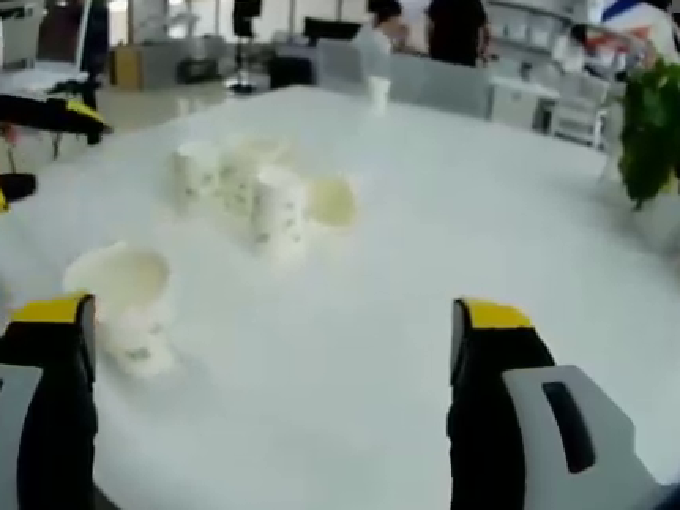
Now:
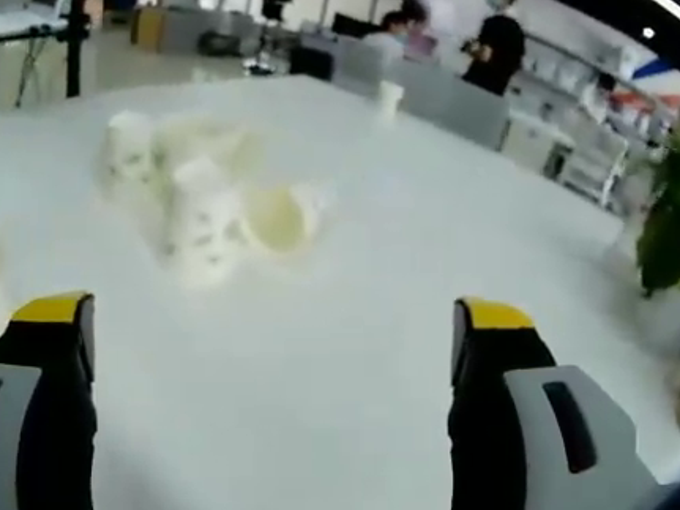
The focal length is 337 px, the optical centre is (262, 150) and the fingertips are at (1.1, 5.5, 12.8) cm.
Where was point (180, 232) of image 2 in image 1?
[270, 223]
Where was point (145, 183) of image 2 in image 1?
[217, 197]
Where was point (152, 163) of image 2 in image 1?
[219, 179]
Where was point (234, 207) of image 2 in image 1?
[306, 195]
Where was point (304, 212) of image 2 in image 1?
[351, 191]
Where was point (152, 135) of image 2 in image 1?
[219, 155]
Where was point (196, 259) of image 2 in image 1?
[285, 241]
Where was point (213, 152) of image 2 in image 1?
[268, 160]
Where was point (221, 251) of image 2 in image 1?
[301, 232]
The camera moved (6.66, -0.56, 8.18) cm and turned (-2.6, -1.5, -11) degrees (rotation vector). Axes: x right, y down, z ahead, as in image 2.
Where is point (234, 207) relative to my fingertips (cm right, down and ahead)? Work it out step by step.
Same point in image 1: (306, 195)
Lens distortion: small
With the camera's turn undone = (306, 195) rotated by (2.6, 1.5, 11) degrees = (307, 188)
Disparity in x = 307 - 234 = 73 px
Pixels from centre = 307 - 262 = 45 px
Depth = (focal length * move right - pixels from centre * move ahead) / disparity = (337 * 6.66 - 45 * 8.18) / 73 = (2244.42 - 368.1) / 73 = 1876.32 / 73 = 25.7 cm
Right of the camera = (x - centre x) * depth / focal length = (234 - 262) * 25.7 / 337 = -2.1 cm
Down from the camera = (y - centre y) * depth / focal length = (207 - 150) * 25.7 / 337 = 4.3 cm
From the fingertips = (right, down, depth) - fingertips = (-2.1, 4.3, 25.7) - (1.1, 5.5, 12.8) = (-3.2, -1.2, 12.9) cm
Between the fingers? no
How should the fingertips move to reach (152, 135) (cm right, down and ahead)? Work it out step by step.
Same point in image 1: (219, 155)
Lens distortion: small
With the camera's turn undone = (219, 155) rotated by (2.6, 1.5, 11) degrees = (229, 132)
Disparity in x = 229 - 152 = 77 px
Pixels from centre = 229 - 262 = -33 px
Depth = (focal length * move right - pixels from centre * move ahead) / disparity = (337 * 6.66 - (-33) * 8.18) / 77 = (2244.42 - (-269.94)) / 77 = 2514.36 / 77 = 32.7 cm
Right of the camera ≈ -11.1 cm
Down from the camera ≈ -1.6 cm
From the fingertips = (right, down, depth) - fingertips = (-11.1, -1.6, 32.7) - (1.1, 5.5, 12.8) = (-12.2, -7.1, 19.9) cm
Between the fingers? no
